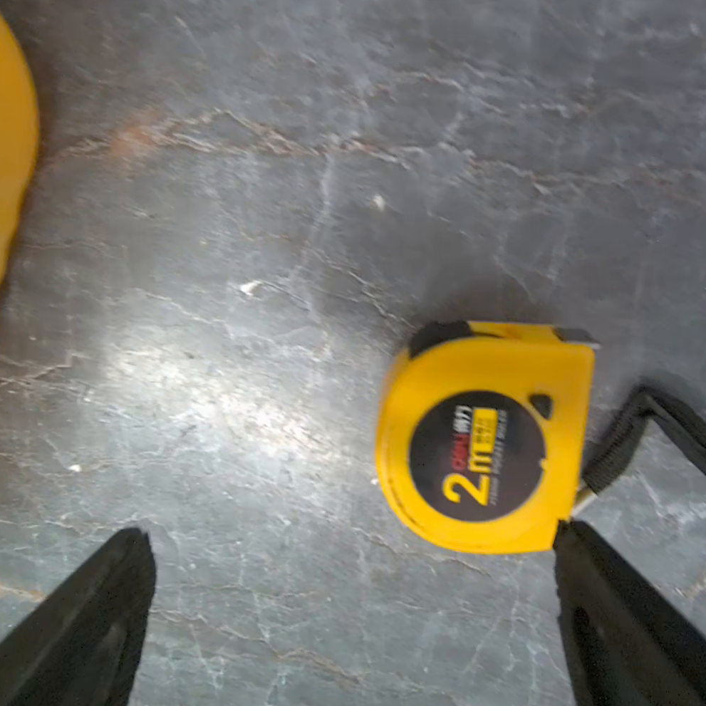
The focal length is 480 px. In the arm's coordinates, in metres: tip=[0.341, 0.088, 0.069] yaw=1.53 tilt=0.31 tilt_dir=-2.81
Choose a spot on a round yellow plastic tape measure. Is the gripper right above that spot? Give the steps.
Round yellow plastic tape measure: pixel (489, 385)
Going straight down, the gripper lands at: (374, 426)
Error right in the picture ≈ 0.031 m
Error up in the picture ≈ 0.024 m
Picture right, in the arm's axes = (cos(yaw), sin(yaw)) = (cos(1.53), sin(1.53)) = (0.041, 0.999)
Picture up, in the arm's axes = (-sin(yaw), cos(yaw)) = (-0.999, 0.041)
Move = error right × picture right + error up × picture up = 0.031 × (0.041, 0.999) + 0.024 × (-0.999, 0.041) = (-0.023, 0.032) m
New position = tip + move = (0.341, 0.088) + (-0.023, 0.032) = (0.318, 0.120) m
Length of the move = √((-0.023)² + 0.032²) = 0.039 m
Lined up (within 0.02 m)? 0.039 ≥ 0.02, so no
